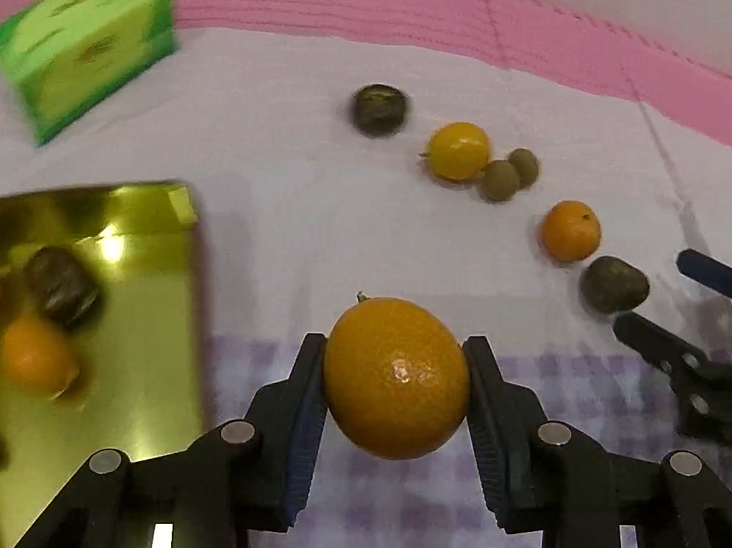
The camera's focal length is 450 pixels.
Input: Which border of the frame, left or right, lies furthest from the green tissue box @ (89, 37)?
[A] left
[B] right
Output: [B]
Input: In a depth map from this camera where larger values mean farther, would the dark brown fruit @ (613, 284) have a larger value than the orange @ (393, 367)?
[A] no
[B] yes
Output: [B]
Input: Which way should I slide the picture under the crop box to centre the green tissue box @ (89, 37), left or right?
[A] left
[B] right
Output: [B]
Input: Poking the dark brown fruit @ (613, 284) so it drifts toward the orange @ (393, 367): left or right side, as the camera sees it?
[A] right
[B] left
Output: [A]
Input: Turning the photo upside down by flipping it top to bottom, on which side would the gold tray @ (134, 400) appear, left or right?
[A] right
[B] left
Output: [B]
